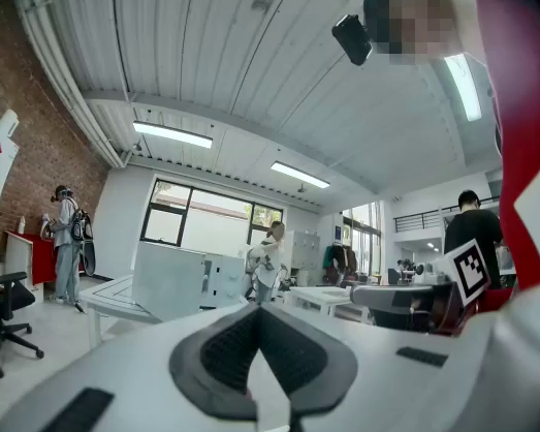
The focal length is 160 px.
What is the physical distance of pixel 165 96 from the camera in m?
1.57

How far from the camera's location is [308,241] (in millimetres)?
4075

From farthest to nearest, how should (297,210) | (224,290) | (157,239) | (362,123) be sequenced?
(297,210) → (157,239) → (362,123) → (224,290)

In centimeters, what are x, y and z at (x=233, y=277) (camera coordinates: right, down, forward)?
(-15.2, 26.1, 61.7)

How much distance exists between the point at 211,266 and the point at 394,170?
354.5cm

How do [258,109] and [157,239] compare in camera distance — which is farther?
[157,239]

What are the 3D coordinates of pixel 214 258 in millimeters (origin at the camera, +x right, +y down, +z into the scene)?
(-241, 185, 632)

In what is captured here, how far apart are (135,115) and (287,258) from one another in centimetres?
427.8

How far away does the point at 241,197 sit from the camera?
4139 mm

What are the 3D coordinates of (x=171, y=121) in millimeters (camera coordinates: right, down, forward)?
(-1513, -1536, 2022)

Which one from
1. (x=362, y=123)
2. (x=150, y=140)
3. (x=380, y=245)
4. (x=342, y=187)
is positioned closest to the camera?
(x=362, y=123)

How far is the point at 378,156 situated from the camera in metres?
2.39

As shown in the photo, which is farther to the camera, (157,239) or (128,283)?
(157,239)

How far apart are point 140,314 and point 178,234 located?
131.49 inches

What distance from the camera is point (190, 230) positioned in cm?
340.6

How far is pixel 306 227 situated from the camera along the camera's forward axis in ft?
15.41

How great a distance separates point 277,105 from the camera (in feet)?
5.94

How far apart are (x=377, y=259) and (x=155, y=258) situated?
25.909 feet

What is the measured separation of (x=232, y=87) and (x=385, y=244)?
7.68m

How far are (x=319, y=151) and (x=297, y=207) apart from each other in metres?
2.29

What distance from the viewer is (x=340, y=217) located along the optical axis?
549.2 centimetres

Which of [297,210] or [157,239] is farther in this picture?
[297,210]

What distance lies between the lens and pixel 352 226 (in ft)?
19.13
